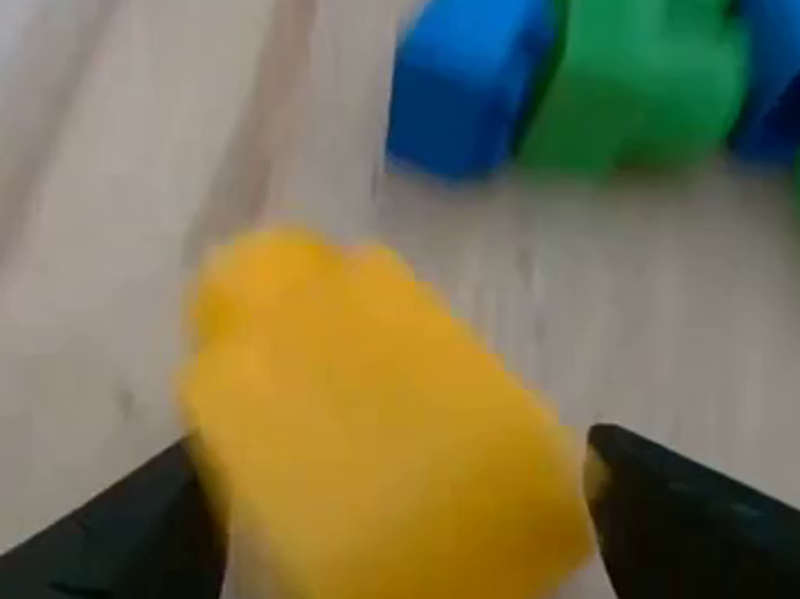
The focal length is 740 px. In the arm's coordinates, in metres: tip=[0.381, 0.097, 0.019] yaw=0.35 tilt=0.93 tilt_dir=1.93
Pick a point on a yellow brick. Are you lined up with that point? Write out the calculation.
Yellow brick: pixel (377, 451)
Spot straight below the gripper: (416, 456)
Error right in the image ≈ -0.007 m
Error up in the image ≈ -0.007 m
Image right, in the arm's axes = (cos(yaw), sin(yaw)) = (cos(0.35), sin(0.35)) = (0.939, 0.343)
Image up, in the arm's axes = (-sin(yaw), cos(yaw)) = (-0.343, 0.939)
Move = error right × image right + error up × image up = -0.007 × (0.939, 0.343) + (-0.007) × (-0.343, 0.939) = (-0.004, -0.009) m
Target = tip + move = (0.381, 0.097) + (-0.004, -0.009) = (0.377, 0.088) m
Distance to move = √((-0.004)² + (-0.009)²) = 0.010 m
Lined up (within 0.02 m)? 0.010 < 0.02, so yes
